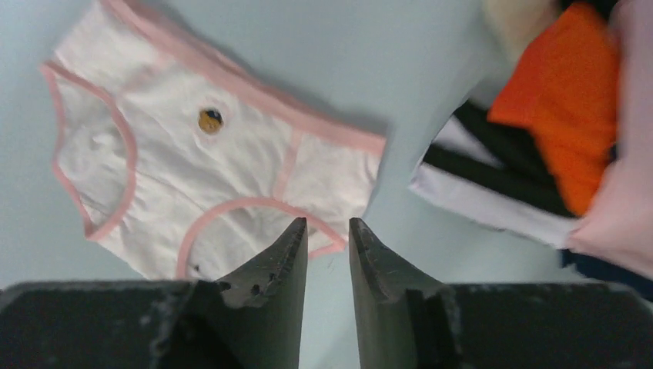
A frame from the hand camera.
Operator: How far must the end effector move forward until its tips are level with the cloth seen at (198, 159)?
A. 7 cm B. 12 cm C. 23 cm D. 4 cm
Robot: B
Operator: How far must the end effector move forward until its tips are level with the pale pink garment seen at (613, 234)? A rough figure will do.
Robot: 3 cm
Operator: The gripper must shift which way to line up with the pale pink garment seen at (613, 234), left or right?
A. right B. left
Robot: A
